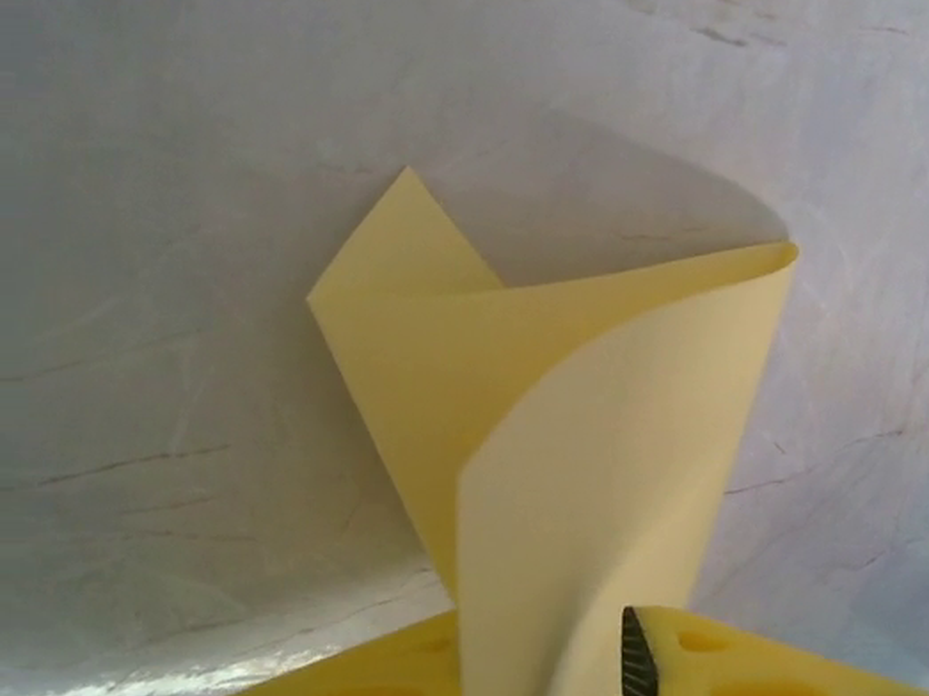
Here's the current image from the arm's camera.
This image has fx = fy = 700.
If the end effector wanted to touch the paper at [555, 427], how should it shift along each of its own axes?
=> left by 0.1 cm, up by 2.5 cm and forward by 1.4 cm
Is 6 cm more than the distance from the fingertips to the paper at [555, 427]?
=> yep
